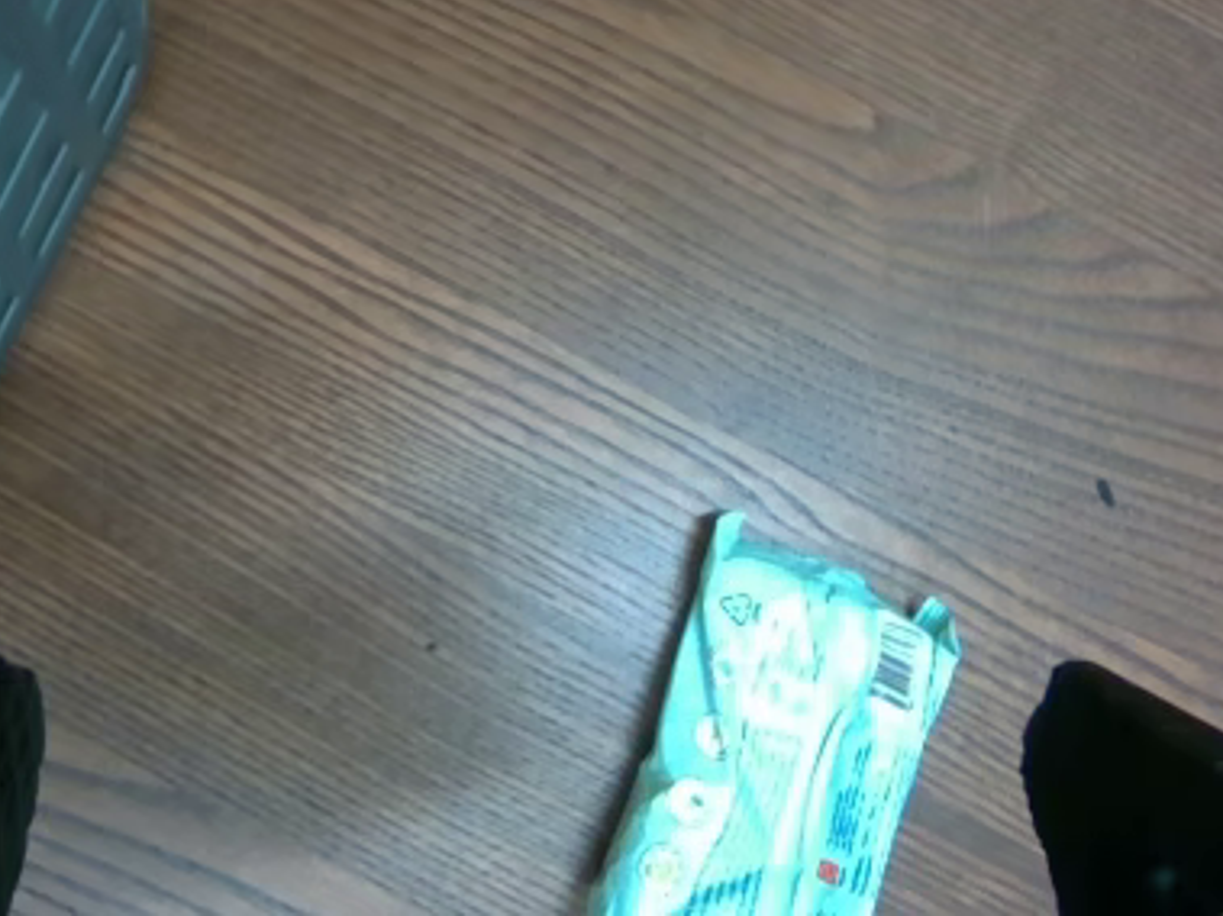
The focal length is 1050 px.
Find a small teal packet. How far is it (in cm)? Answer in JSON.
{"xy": [808, 688], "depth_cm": 29.2}
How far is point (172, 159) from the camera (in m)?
0.32
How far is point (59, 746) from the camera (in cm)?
29.1
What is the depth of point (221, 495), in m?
0.31
